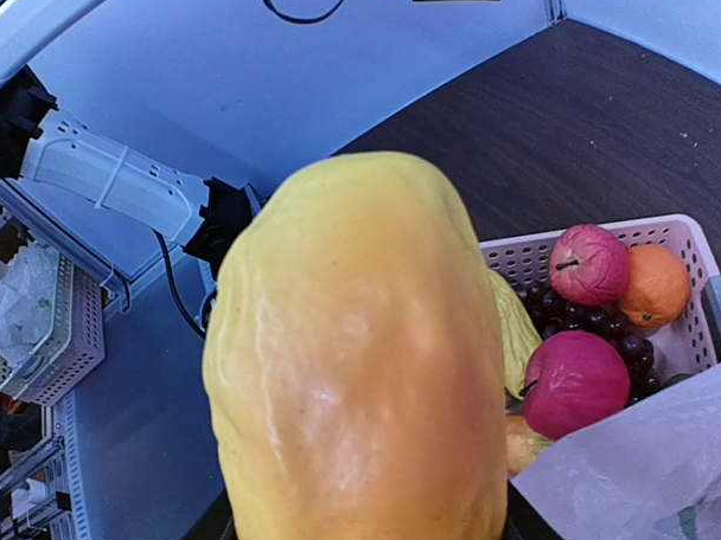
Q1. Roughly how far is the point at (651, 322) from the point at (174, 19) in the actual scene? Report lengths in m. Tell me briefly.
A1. The direct distance between the point at (651, 322) and the point at (174, 19) works out to 0.64m.

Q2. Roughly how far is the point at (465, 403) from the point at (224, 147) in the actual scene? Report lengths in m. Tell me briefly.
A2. The direct distance between the point at (465, 403) and the point at (224, 147) works out to 0.62m.

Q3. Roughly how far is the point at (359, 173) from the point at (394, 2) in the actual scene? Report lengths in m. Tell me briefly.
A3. The direct distance between the point at (359, 173) and the point at (394, 2) works out to 0.63m.

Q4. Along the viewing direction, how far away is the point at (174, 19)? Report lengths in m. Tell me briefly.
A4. Looking through the camera, the point at (174, 19) is about 0.43m away.

